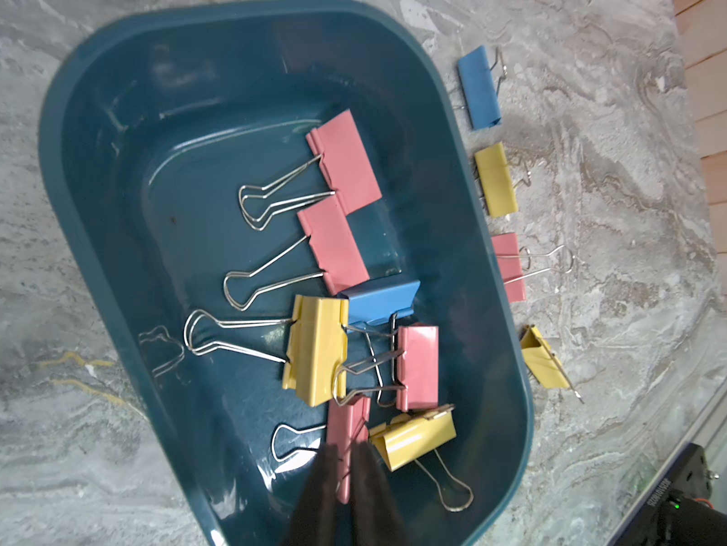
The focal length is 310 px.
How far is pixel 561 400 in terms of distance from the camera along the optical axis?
29.7cm

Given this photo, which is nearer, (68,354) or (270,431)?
(68,354)

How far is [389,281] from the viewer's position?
0.193 m

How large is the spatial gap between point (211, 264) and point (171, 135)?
0.195 ft

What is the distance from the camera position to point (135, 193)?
137 mm

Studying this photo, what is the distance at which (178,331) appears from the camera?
0.144 m

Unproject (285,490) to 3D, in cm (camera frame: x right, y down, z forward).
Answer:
(-4.5, 11.7, 17.0)

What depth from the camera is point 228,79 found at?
130 mm

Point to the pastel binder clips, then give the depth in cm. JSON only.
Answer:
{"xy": [316, 349], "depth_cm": 15.0}

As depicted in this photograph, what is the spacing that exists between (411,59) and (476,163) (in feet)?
0.412

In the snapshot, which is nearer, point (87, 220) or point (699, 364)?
point (87, 220)

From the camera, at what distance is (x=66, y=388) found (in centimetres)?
12.9

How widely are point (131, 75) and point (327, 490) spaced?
0.135 meters

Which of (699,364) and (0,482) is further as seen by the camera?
(699,364)

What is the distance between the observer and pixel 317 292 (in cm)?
18.1

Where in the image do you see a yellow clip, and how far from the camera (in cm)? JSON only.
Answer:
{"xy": [415, 437], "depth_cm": 18.6}

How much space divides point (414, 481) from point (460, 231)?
0.147 metres

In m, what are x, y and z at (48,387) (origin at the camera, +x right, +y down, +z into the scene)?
(-0.142, 0.048, 0.127)

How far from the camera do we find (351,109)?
171 mm

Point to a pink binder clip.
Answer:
(347, 422)
